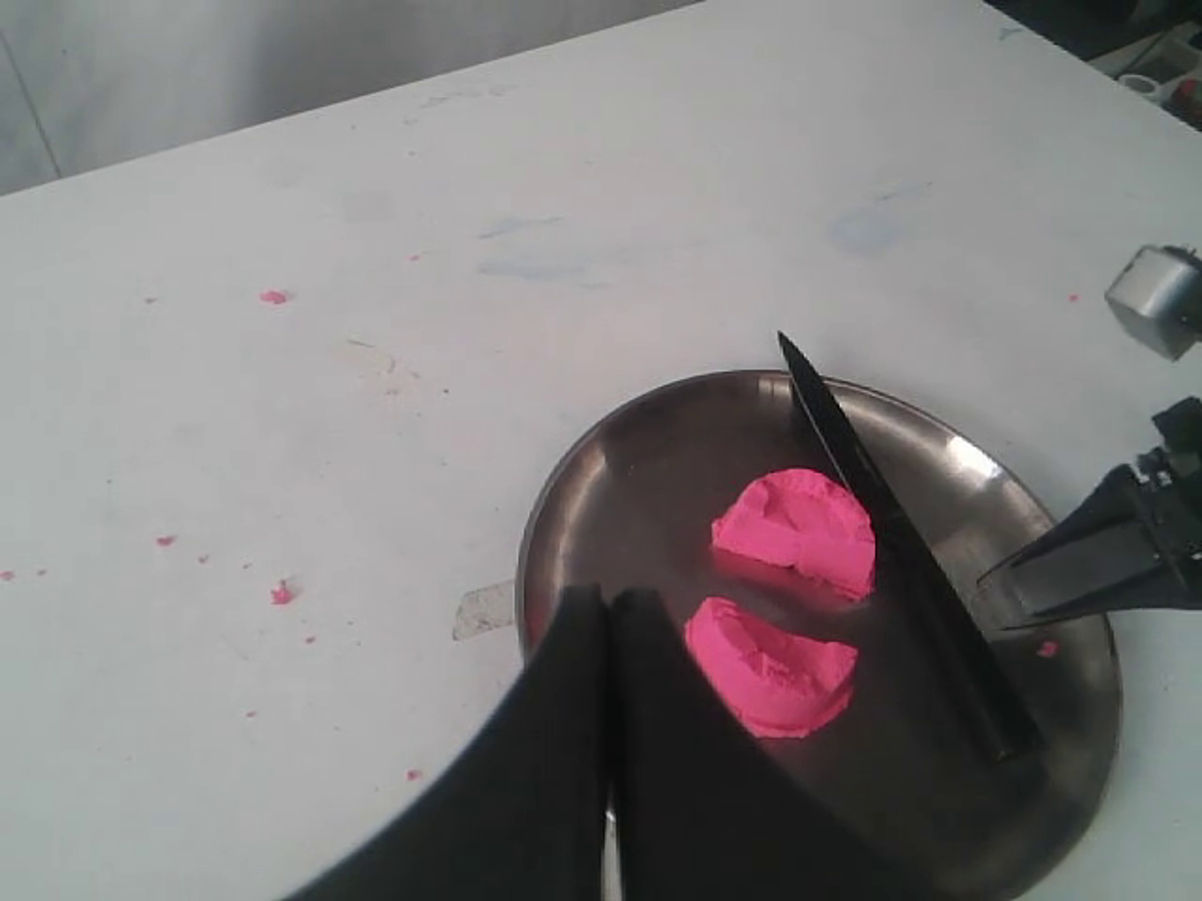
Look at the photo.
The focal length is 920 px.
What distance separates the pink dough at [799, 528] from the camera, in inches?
Roughly 16.8 inches.
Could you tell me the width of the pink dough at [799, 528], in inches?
I'd put it at 2.5 inches.
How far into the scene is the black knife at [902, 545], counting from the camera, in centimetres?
41.9 centimetres, roughly.
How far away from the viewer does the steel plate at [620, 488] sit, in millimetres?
I'd say 460 millimetres.
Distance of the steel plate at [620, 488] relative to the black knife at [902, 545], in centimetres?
That's roughly 13.4 centimetres.
